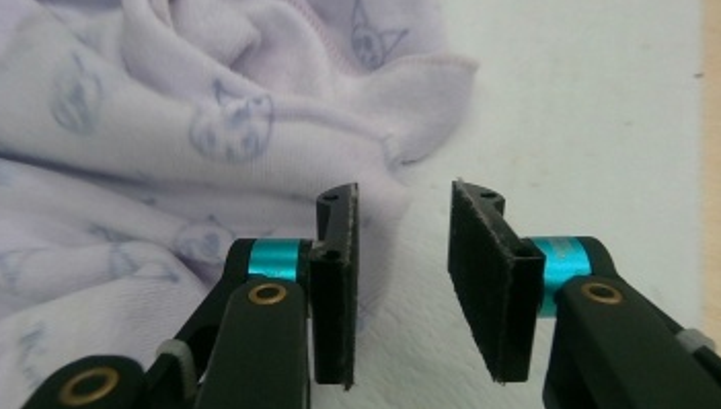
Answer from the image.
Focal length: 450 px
Depth-wise, the point at (518, 167) exceeds the point at (481, 233) by 9.2cm.
The point at (282, 11) appears at a camera distance of 18.2cm.
Of the point at (383, 389) and the point at (500, 350), the more remote from the camera is the point at (383, 389).
From where the picture was taken, the point at (38, 366) is about 10.1cm away.
The image puts the point at (500, 231) at a depth of 8.5cm.
